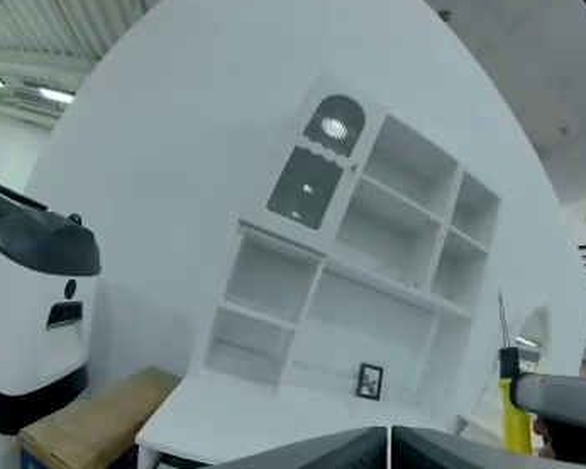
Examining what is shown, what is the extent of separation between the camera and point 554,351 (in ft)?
3.705

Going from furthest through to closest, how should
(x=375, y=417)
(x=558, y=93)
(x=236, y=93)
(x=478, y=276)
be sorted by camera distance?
1. (x=558, y=93)
2. (x=236, y=93)
3. (x=478, y=276)
4. (x=375, y=417)

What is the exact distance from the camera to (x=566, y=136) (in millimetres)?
3134

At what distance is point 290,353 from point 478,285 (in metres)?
0.890

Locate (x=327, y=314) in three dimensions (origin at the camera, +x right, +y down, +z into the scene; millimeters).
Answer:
(140, 343, 1087)

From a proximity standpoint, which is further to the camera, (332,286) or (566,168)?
(566,168)

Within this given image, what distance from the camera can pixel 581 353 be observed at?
1.177 m

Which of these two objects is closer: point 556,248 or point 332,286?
point 332,286

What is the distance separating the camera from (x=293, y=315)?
101.6 centimetres

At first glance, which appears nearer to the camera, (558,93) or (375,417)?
(375,417)

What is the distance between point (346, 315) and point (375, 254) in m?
0.322

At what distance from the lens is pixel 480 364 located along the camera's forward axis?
108.0cm

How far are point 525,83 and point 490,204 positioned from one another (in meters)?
4.413

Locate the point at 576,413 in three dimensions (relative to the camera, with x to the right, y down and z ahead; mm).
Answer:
(152, 95, 59)

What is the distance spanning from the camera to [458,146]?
1.377 m

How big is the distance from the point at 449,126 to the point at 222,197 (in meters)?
1.348

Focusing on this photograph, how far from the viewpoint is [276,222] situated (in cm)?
89.0

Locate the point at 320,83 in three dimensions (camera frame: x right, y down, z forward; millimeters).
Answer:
(79, -621, 1051)

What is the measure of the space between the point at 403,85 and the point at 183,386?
70.01 inches

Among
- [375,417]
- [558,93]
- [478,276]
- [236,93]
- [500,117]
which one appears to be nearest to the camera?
[375,417]

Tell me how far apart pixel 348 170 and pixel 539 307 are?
162.3 cm

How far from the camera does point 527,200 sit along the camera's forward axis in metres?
1.391

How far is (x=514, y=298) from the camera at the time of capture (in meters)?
1.188
